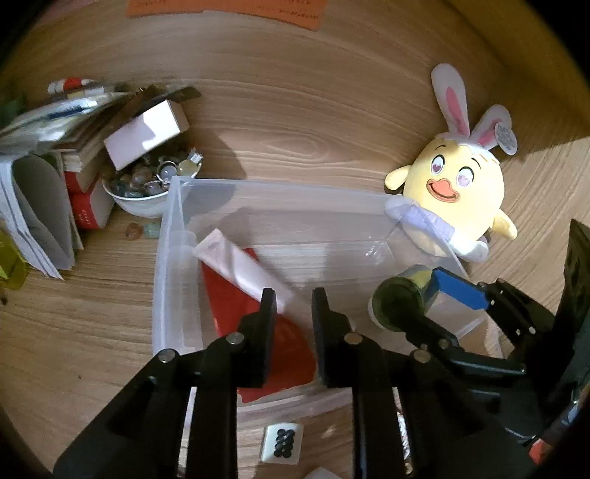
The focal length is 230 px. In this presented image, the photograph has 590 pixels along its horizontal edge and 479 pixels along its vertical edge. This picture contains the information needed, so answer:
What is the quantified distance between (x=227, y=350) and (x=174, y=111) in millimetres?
193

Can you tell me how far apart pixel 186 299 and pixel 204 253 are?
0.136 ft

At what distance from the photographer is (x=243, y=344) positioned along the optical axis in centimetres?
7.7

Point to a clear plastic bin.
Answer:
[166, 236]

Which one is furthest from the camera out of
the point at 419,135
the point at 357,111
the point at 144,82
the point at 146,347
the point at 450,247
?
the point at 419,135

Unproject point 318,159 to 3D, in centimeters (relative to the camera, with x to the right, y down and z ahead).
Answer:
(3.2, -10.8, 29.9)

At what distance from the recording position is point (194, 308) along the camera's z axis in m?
0.160

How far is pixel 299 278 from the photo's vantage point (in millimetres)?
217

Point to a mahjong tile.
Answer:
[282, 442]

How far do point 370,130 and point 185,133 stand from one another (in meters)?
0.238

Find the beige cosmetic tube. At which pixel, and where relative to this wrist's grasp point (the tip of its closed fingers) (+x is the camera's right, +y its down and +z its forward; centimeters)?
[240, 269], offset (-4.3, -1.0, 4.5)

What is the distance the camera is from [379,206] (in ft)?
0.770

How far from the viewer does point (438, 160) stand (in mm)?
245

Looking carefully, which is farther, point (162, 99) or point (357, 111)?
point (357, 111)

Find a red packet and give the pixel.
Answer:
(237, 315)

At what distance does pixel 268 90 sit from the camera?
8.37 inches

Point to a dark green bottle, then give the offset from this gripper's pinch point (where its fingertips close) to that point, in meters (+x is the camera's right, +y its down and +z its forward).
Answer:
(396,308), offset (0.070, 0.013, 0.008)

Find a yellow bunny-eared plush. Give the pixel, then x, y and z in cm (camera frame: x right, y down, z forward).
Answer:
(454, 195), at (19.8, -5.3, 22.7)

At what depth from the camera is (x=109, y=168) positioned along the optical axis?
155 mm

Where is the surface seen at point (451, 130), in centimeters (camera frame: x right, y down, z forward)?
(23.5, -16.2, 25.1)

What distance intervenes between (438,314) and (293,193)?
200mm

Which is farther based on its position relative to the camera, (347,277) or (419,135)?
(419,135)

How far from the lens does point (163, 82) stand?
169mm
